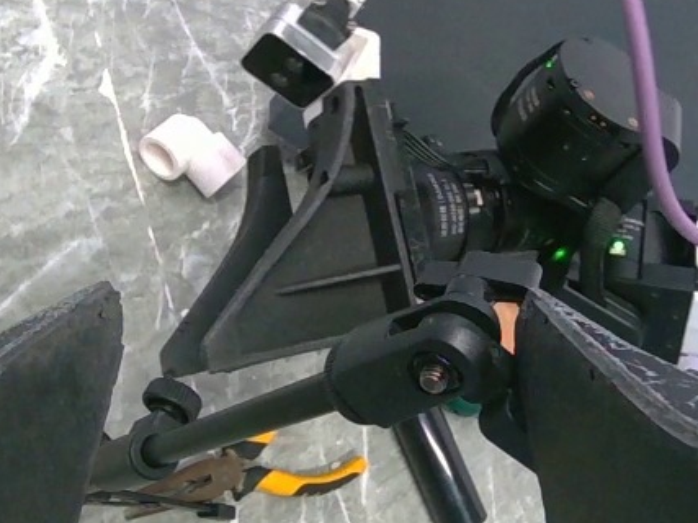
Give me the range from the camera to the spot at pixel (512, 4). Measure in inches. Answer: 18.4 in
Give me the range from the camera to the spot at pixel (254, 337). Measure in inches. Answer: 10.0 in
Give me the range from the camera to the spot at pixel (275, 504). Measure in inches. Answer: 17.5 in
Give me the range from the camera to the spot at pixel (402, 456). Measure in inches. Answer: 20.4 in
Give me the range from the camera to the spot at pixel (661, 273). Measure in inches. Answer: 12.5 in
